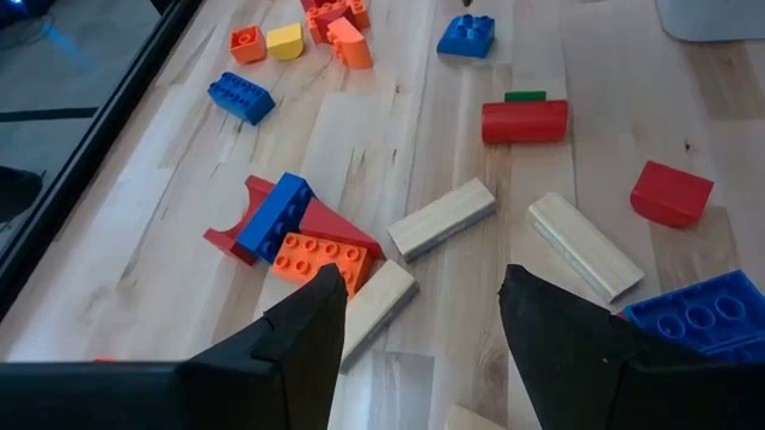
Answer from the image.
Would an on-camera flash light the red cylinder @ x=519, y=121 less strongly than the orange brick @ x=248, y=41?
No
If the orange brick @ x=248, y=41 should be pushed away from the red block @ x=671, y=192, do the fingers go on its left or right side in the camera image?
Right
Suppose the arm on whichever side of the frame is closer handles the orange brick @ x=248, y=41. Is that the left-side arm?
Yes
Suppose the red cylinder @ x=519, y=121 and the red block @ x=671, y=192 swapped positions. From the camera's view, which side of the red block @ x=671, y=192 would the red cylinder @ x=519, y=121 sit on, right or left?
Right
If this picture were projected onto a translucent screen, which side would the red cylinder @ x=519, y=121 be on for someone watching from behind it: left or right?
Left
